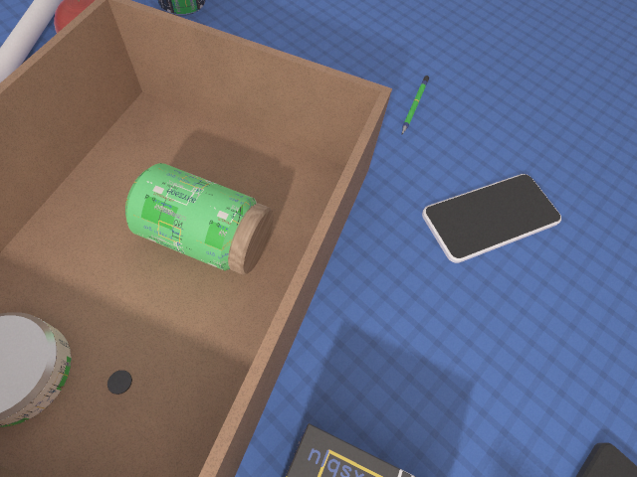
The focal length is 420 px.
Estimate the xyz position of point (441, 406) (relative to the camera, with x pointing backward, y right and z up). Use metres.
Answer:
(-0.368, 0.108, -0.148)

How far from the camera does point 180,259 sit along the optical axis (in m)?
0.412

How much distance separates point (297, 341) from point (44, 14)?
0.533 m

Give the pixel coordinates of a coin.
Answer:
[119,382]

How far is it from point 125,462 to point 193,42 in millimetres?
380

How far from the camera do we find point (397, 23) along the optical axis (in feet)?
2.028

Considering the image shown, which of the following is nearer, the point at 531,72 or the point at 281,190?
the point at 281,190

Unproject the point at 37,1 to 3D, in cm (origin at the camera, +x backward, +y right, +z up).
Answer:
(-54.3, -36.4, 30.7)

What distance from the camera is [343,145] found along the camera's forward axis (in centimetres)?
45.4

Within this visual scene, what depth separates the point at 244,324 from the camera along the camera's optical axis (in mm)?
386

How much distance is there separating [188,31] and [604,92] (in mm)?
549

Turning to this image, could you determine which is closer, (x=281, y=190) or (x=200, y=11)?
(x=281, y=190)

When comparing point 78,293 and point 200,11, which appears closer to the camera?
point 78,293

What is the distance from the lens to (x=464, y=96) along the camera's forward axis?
1.820 ft

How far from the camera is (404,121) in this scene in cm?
51.9

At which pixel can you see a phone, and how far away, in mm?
(490, 217), 457 mm

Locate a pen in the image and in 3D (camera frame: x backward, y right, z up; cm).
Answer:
(415,104), at (-53.1, 12.3, 17.0)

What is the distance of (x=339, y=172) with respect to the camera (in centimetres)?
47.7

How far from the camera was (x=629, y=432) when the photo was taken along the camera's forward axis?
0.369m

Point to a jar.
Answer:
(198, 218)

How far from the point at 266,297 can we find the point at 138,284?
12.1 centimetres
